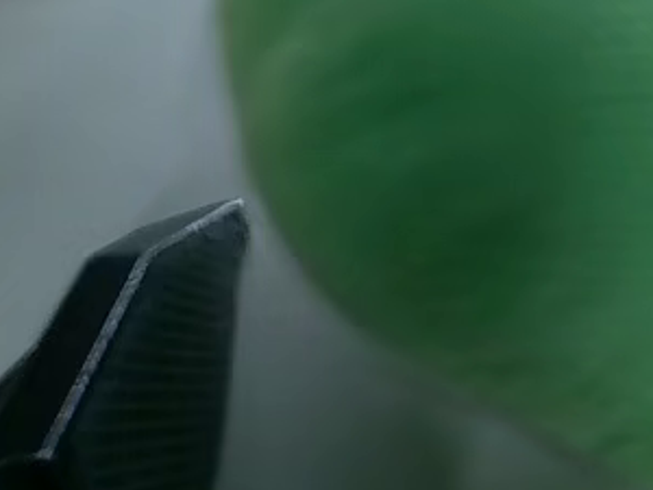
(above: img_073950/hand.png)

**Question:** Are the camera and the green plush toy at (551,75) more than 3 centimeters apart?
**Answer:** Yep.

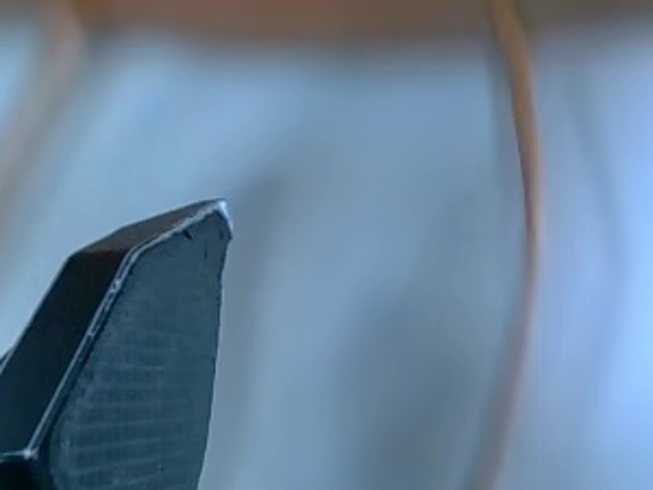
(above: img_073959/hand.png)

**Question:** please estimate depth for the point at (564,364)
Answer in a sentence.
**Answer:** Judging by eye, the point at (564,364) is 11.9 centimeters from the camera.

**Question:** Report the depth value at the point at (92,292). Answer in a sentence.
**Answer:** From the viewpoint of this photo, the point at (92,292) is 7.8 centimeters away.

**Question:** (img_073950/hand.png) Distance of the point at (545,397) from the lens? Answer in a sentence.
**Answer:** The picture puts the point at (545,397) at a depth of 7.5 centimeters.

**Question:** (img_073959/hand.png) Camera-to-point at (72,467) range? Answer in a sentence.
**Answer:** In camera coordinates, the point at (72,467) has a depth of 6.8 centimeters.

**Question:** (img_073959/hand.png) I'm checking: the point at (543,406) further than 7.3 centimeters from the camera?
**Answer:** Yep.

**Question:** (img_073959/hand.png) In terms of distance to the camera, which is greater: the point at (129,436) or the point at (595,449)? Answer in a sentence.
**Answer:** Of the point at (129,436) and the point at (595,449), the one sitting further away is the point at (595,449).

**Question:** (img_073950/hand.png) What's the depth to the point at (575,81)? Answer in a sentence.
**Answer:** The distance between the lens and the point at (575,81) is 6.6 centimeters.

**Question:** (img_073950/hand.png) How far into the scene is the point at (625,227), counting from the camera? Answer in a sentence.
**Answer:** Looking through the camera, the point at (625,227) is about 6.6 centimeters away.

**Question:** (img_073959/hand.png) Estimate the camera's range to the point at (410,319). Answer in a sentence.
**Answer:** The distance from the camera to the point at (410,319) is 12.4 centimeters.

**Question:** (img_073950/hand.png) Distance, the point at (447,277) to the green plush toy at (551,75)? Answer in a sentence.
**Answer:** From the point at (447,277) to the green plush toy at (551,75) it is 1.9 centimeters.

